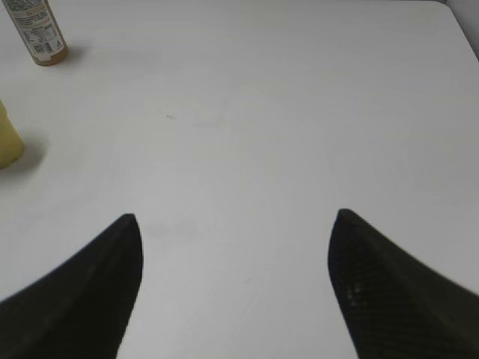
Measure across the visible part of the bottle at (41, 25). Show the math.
Actual span: about 4.8 cm
Edge pixels: (21, 36), (55, 19)
Span in pixels = sqrt((55 - 21)^2 + (36 - 19)^2) = 38 px
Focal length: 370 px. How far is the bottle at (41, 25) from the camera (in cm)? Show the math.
Distance = focal length * actual span / span in pixels = 370 * 4.8 / 38 = 46.7 cm
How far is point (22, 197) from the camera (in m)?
0.39
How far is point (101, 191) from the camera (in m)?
0.39
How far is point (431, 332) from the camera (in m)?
0.07
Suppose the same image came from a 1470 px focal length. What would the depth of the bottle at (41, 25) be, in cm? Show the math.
Distance = focal length * actual span / span in pixels = 1470 * 4.8 / 38 = 185.7 cm
